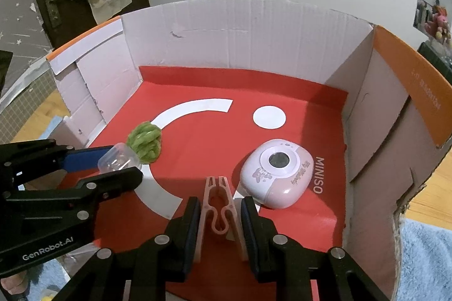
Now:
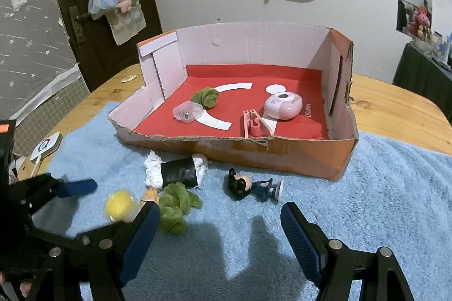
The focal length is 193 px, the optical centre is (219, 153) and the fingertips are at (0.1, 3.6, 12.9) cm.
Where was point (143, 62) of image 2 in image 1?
[61, 81]
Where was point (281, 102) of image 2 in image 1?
[272, 179]
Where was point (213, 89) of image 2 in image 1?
[155, 127]
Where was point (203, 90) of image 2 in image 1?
[141, 129]
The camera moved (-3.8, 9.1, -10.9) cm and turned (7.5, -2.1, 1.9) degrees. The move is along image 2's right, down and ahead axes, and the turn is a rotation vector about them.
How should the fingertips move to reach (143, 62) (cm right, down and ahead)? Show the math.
In image 1: (61, 81)
Lens distortion: too large to triangulate
Depth ~ 25.7 cm
Right of the camera ~ -11.6 cm
Down from the camera ~ -14.0 cm
Offset = (right, down, depth) - fingertips = (-11.6, -14.0, 25.7) - (0.1, 3.6, 12.9) = (-11.7, -17.6, 12.8) cm
Between the fingers? no
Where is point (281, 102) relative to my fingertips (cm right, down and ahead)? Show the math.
In image 1: (272, 179)
Lens distortion: small
Corrected for the turn = (272, 179) rotated by (-7.5, 2.1, -1.9) degrees = (283, 204)
Parallax in y = 204 - 102 = 102 px
Pixels from centre = 204 - 153 = 51 px
Depth = (focal length * move down - pixels from centre * move ahead) / parallax = (193 * 9.1 - 51 * (-10.9)) / 102 = (1756.3 - (-555.9)) / 102 = 2312.2 / 102 = 22.7 cm
Right of the camera ~ 7.7 cm
Down from the camera ~ -6.4 cm
Offset = (right, down, depth) - fingertips = (7.7, -6.4, 22.7) - (0.1, 3.6, 12.9) = (7.6, -10.0, 9.8) cm
Between the fingers? no
